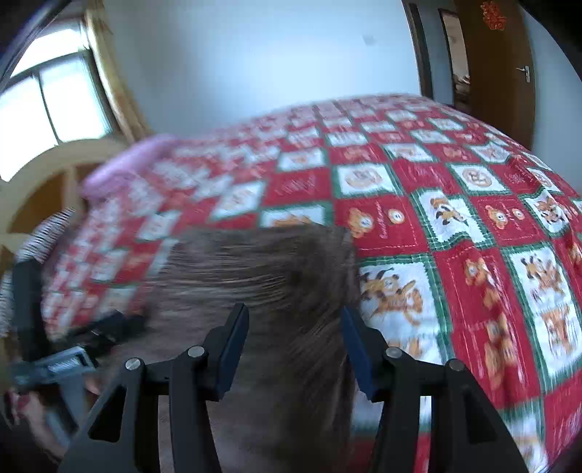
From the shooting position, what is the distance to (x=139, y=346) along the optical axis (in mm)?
169

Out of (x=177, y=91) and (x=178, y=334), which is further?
(x=177, y=91)

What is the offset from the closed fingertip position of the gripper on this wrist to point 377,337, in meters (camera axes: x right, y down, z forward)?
(0.034, 0.000, -0.046)

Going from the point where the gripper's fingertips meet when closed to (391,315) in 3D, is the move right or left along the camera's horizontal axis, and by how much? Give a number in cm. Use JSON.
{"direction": "right", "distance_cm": 7.3}

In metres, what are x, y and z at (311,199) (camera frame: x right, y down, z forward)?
(0.023, -0.065, 0.280)

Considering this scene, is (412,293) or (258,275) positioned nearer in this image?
(412,293)

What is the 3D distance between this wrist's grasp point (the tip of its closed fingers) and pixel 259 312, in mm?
49

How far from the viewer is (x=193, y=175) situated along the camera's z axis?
53.2 cm

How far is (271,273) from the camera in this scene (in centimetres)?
19.0

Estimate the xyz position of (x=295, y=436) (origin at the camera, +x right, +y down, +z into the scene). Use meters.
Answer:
(0.001, 0.109, 0.097)

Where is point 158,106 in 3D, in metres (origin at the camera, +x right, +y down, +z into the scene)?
(-1.311, -1.398, 1.546)

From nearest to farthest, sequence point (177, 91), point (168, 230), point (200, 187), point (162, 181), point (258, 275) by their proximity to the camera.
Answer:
point (258, 275), point (168, 230), point (200, 187), point (162, 181), point (177, 91)

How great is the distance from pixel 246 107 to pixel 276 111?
3.081 ft

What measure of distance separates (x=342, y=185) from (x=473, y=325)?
0.231 meters

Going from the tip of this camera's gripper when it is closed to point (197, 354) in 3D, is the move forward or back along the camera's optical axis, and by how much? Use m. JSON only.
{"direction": "back", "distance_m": 0.059}

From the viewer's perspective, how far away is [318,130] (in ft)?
1.676

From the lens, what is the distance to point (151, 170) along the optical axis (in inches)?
32.19

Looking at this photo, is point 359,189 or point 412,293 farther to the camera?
point 359,189

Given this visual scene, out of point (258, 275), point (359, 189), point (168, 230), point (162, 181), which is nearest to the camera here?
point (258, 275)

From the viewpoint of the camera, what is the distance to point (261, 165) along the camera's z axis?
1.374 ft

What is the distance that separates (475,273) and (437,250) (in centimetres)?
4.7

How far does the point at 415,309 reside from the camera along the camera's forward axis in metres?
0.150

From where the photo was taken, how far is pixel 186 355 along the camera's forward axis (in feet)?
0.228

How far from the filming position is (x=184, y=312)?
183mm

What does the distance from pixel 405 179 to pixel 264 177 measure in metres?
0.228

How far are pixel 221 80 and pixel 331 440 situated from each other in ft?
7.249

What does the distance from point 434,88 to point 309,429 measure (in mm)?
4163
